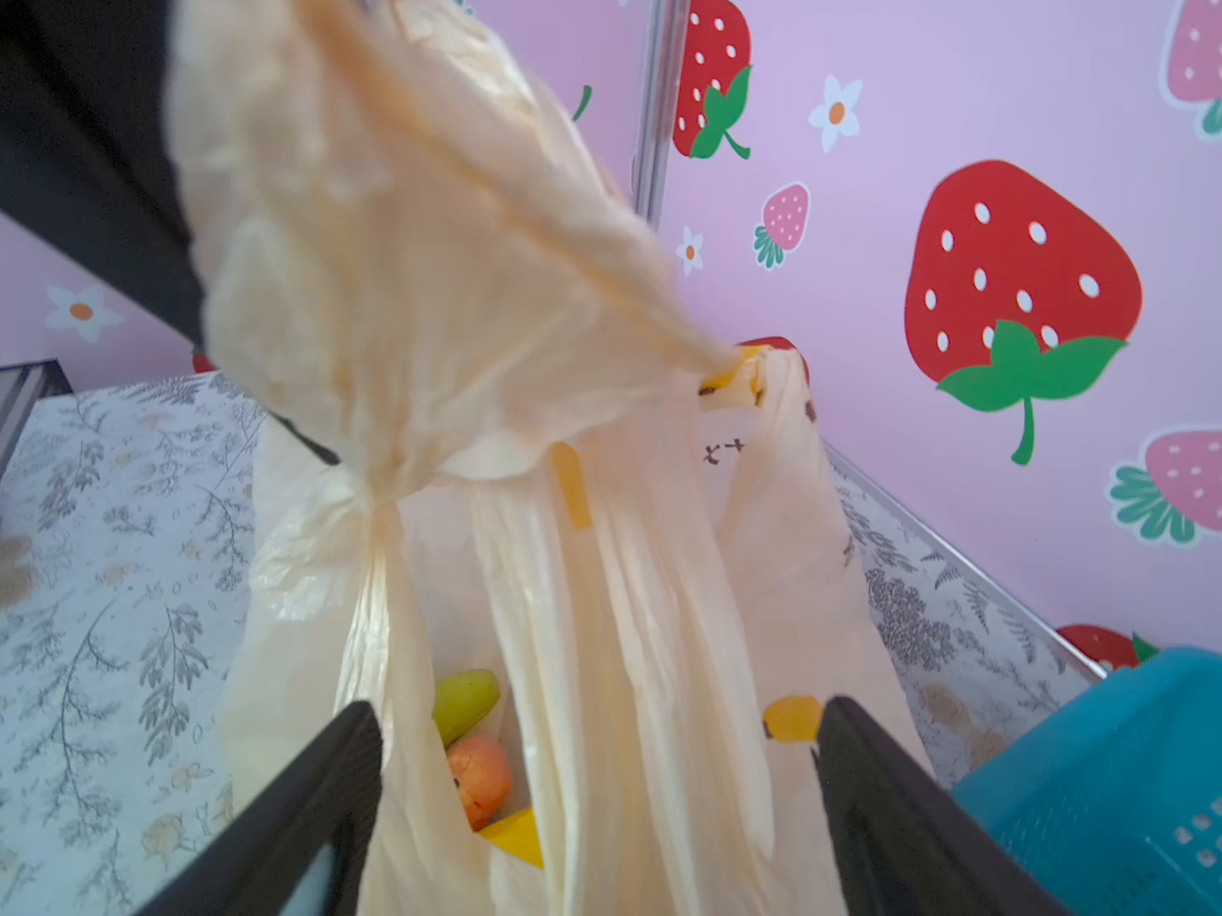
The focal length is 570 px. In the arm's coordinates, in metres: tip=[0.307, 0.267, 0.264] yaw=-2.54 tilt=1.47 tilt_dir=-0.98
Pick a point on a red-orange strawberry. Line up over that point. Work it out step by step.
Red-orange strawberry: at (483, 777)
Spot straight below the gripper: below the picture
Offset right in the picture ≈ -0.034 m
Offset up in the picture ≈ 0.101 m
Picture right, in the arm's axes = (cos(yaw), sin(yaw)) = (cos(-2.54), sin(-2.54)) = (-0.824, -0.566)
Picture up, in the arm's axes = (-sin(yaw), cos(yaw)) = (0.566, -0.824)
Move = offset right * picture right + offset up * picture up = -0.034 * (-0.824, -0.566) + 0.101 * (0.566, -0.824) = (0.085, -0.064) m
New position = tip + move = (0.307, 0.267) + (0.085, -0.064) = (0.392, 0.203) m
Distance to move = sqrt(0.085^2 + (-0.064)^2) = 0.106 m
Lined up before the move (within 0.02 m)? 0.106 >= 0.02, so no
